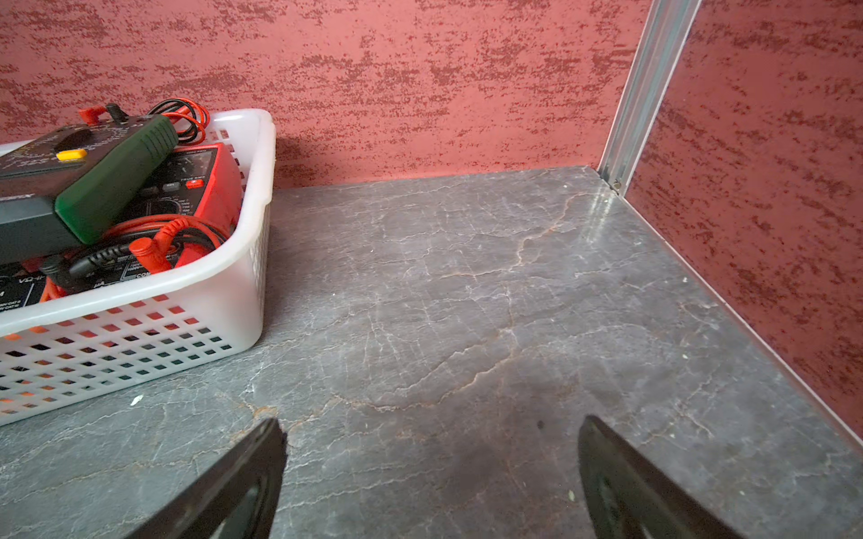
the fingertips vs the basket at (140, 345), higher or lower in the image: Lower.
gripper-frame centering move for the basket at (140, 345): Left by 17.4 cm and down by 3.5 cm.
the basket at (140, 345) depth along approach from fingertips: 7.9 cm.
